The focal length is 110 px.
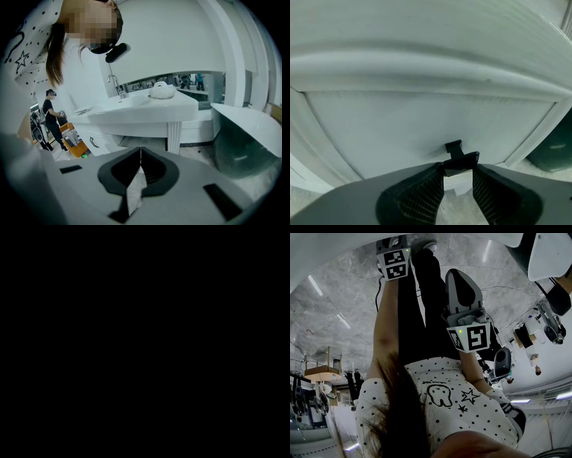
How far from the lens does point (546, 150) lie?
515 mm

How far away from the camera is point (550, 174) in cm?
54.4

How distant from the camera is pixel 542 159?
0.56 metres

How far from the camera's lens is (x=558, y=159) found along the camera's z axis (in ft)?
1.50

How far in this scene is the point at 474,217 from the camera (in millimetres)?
417

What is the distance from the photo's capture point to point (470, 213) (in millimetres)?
431
